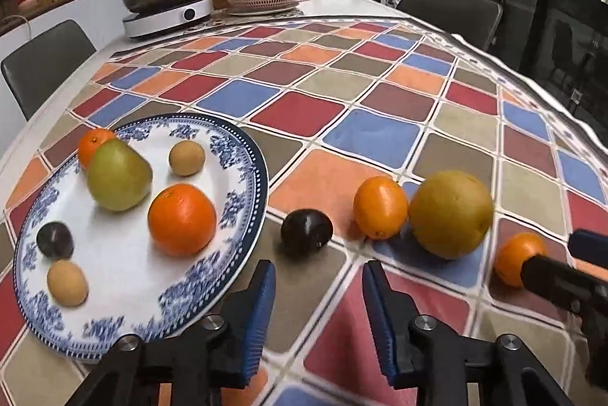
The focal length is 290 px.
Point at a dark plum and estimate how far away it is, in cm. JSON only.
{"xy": [306, 230], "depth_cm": 14.8}
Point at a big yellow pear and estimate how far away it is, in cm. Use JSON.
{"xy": [451, 215], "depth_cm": 13.3}
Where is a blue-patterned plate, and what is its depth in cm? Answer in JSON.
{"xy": [239, 204], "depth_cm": 17.0}
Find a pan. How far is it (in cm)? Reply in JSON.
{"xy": [165, 4], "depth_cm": 51.3}
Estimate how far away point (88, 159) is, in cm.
18.2
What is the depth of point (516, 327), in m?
0.124
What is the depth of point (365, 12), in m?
0.644
